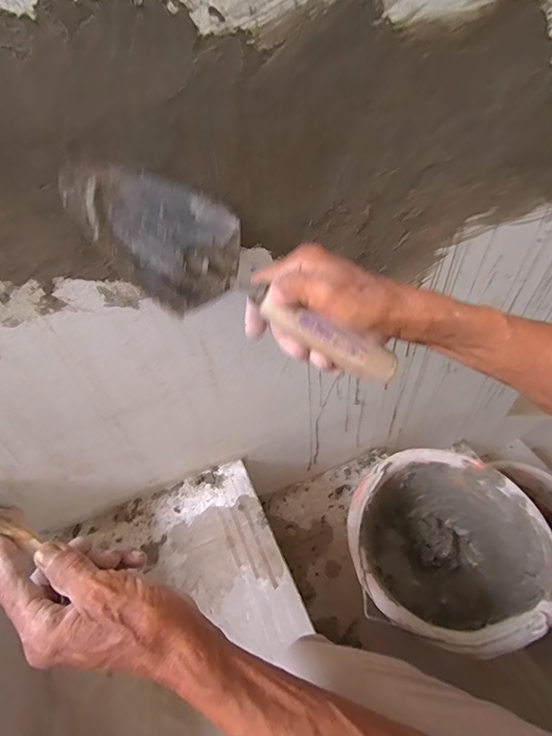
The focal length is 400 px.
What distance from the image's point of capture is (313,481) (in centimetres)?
74.3

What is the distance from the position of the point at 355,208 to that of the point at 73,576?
37.4 centimetres

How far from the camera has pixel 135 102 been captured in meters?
0.25

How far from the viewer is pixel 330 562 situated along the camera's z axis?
0.66m

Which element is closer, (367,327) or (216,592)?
(367,327)

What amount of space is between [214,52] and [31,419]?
0.35 meters

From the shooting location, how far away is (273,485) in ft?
2.41

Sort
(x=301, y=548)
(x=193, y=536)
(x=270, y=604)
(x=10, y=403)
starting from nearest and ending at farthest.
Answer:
1. (x=10, y=403)
2. (x=270, y=604)
3. (x=193, y=536)
4. (x=301, y=548)

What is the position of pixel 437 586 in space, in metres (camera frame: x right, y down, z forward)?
(0.242, 0.326, 0.599)

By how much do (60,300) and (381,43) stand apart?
0.31 metres

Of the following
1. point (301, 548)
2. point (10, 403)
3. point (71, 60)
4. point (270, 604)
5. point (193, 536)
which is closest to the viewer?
point (71, 60)

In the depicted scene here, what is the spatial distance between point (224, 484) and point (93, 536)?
0.18 meters

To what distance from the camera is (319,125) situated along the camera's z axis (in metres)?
0.31

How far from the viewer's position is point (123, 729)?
395mm

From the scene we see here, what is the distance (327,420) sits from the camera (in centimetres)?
63.3

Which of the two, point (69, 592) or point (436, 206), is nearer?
point (69, 592)

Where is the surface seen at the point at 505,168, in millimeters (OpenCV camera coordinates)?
(241, -210, 422)

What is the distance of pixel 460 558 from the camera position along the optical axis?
24.37 inches

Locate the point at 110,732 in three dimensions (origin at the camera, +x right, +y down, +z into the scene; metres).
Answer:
(-0.163, 0.357, 0.393)

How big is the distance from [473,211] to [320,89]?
245 mm

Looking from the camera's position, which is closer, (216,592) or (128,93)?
(128,93)

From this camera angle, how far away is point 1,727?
1.092 feet

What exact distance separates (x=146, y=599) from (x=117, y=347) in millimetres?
219
